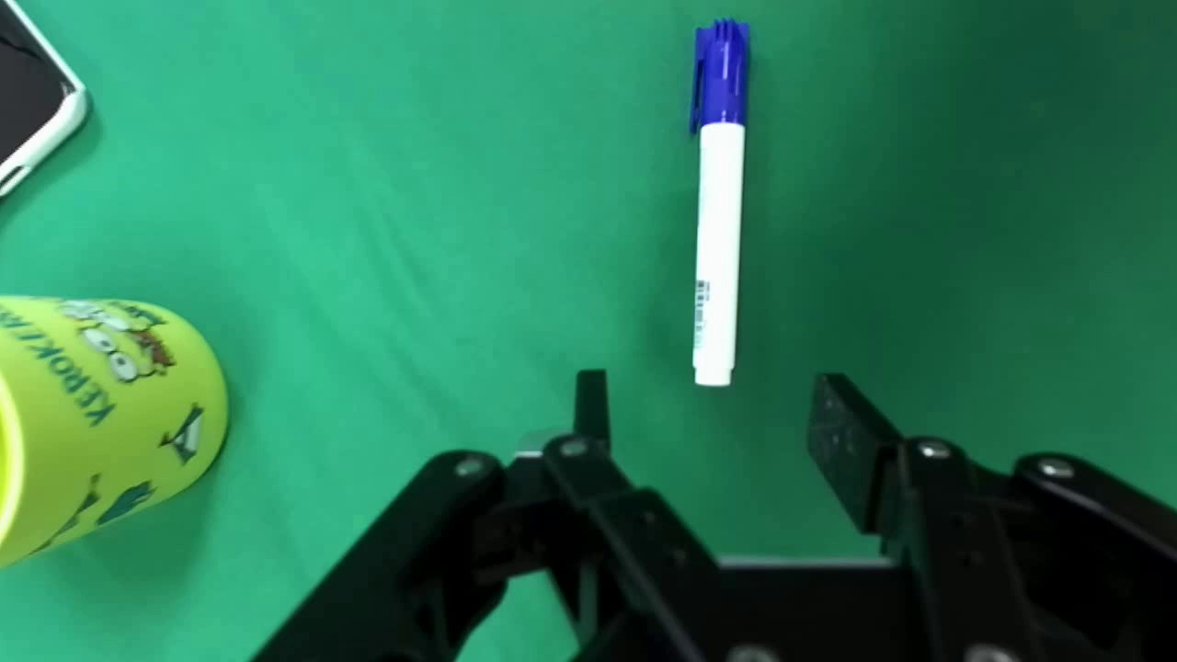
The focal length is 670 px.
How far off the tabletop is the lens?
259 millimeters

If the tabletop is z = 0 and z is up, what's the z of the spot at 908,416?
0 millimeters

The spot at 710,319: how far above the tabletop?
18 millimeters

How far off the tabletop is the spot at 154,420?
48 millimeters

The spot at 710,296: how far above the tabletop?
18 millimeters

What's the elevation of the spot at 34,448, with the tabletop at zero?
95 millimeters

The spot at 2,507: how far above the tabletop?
102 millimeters

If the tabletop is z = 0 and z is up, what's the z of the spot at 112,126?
0 millimeters

